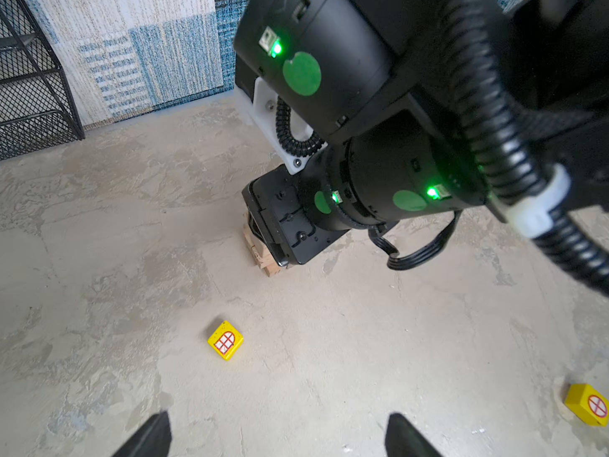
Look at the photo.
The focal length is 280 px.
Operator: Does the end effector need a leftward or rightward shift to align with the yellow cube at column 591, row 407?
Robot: Right
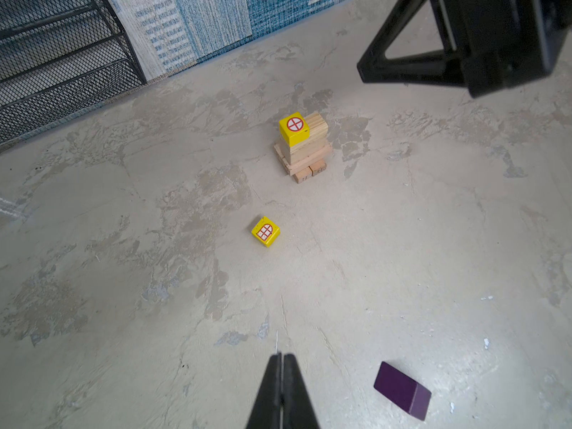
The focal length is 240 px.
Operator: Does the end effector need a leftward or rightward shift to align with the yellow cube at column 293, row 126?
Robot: Right
